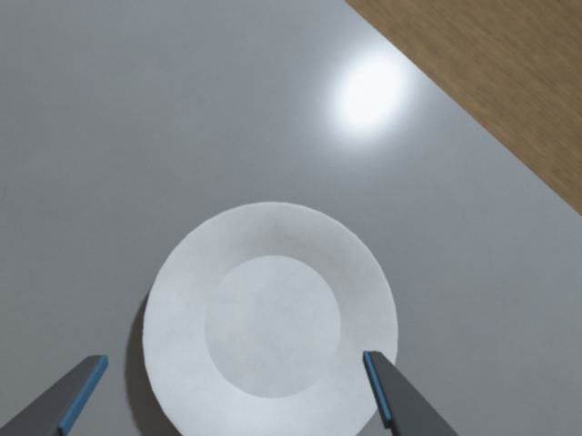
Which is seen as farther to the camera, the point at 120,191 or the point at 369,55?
the point at 369,55

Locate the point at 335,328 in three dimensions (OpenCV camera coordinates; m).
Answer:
(0.035, 0.089, 0.296)

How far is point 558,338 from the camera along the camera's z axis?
1.102 ft

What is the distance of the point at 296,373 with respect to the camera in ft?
0.921

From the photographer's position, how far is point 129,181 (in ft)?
0.999

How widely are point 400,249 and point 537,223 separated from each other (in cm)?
15.4

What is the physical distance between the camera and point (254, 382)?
0.896ft

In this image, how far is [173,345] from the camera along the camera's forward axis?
26.1 cm

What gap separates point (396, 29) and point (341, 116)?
54.95 inches

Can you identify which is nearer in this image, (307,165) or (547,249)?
(307,165)

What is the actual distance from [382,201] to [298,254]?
0.323 feet

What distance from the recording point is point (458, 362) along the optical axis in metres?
0.311

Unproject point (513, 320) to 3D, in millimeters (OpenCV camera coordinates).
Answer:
(200, 92, 333)

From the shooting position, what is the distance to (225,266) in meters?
0.292

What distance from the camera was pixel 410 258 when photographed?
332 mm

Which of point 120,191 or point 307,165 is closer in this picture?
point 120,191

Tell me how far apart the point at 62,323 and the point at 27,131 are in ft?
0.523

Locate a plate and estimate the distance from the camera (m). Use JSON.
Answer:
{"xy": [267, 326], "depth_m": 0.287}
